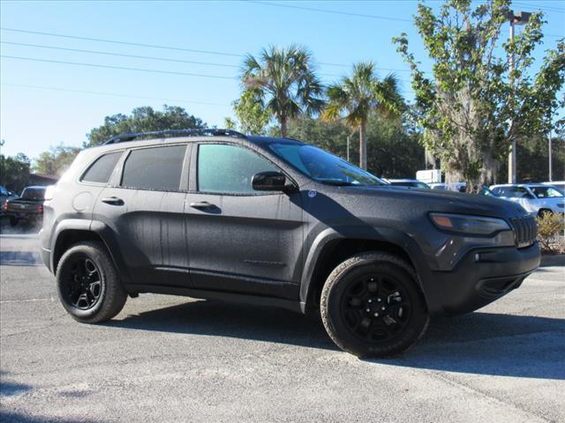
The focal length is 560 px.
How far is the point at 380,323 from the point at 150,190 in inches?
96.2

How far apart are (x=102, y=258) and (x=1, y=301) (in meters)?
2.26

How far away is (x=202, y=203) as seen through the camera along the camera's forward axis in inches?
192

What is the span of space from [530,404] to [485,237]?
3.90 feet

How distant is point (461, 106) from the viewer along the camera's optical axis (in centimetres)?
1193

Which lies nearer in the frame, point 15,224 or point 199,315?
point 199,315

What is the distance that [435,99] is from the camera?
1222 cm

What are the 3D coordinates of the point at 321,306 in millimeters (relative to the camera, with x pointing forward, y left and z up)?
(4312, -302, -730)

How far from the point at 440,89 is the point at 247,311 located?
799 centimetres

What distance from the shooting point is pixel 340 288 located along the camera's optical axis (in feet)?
13.9

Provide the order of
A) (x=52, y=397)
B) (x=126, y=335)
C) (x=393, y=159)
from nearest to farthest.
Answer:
(x=52, y=397)
(x=126, y=335)
(x=393, y=159)

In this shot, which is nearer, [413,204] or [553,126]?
[413,204]

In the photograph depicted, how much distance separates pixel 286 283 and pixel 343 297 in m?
0.49

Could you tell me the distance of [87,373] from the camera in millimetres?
4098

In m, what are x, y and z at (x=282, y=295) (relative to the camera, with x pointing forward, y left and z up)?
(4.52, 0.00, -0.68)

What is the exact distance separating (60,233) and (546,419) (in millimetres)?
4561

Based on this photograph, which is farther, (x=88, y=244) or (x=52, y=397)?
(x=88, y=244)

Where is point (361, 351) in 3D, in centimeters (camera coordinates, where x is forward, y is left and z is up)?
(424, -60, -106)

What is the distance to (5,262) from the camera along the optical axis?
10.7m

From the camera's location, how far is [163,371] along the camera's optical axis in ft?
13.5

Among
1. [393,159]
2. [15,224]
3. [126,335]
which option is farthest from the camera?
[393,159]

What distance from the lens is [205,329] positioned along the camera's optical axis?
532cm

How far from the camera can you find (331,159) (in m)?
5.32
